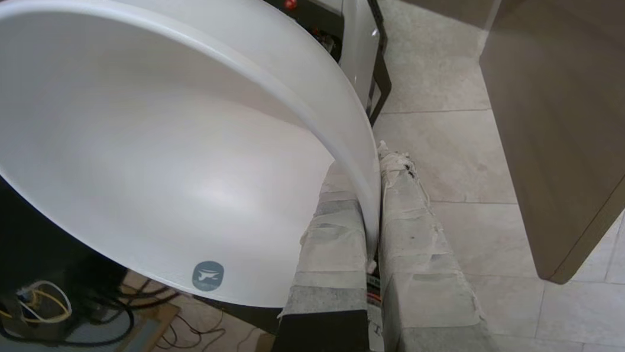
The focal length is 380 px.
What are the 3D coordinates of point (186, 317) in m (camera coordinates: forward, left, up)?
(2.126, 0.684, -0.777)

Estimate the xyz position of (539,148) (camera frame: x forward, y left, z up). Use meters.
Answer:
(0.446, -0.274, 0.033)

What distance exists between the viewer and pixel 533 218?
0.410 metres

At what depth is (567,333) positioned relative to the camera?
58.78 inches

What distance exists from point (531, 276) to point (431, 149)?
0.657m

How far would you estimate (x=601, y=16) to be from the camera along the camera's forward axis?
38.2 centimetres

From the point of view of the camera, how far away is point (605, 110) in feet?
1.063

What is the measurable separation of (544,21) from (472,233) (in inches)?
38.03

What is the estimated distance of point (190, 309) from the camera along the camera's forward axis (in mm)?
2064

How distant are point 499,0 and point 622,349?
1.478 metres

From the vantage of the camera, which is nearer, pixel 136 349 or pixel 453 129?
pixel 453 129

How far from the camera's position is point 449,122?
1.200 m

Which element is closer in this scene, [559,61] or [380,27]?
[559,61]

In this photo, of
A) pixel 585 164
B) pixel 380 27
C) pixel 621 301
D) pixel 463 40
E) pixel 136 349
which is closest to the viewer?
pixel 585 164

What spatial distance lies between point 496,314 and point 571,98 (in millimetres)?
1412

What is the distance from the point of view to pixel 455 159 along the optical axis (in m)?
1.257

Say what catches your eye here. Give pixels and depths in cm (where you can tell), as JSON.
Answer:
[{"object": "glossy white round ceramic bowl", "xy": [152, 145]}, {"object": "open beige wood-grain cabinet door", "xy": [579, 105], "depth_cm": 37.5}]

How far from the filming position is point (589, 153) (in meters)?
0.330
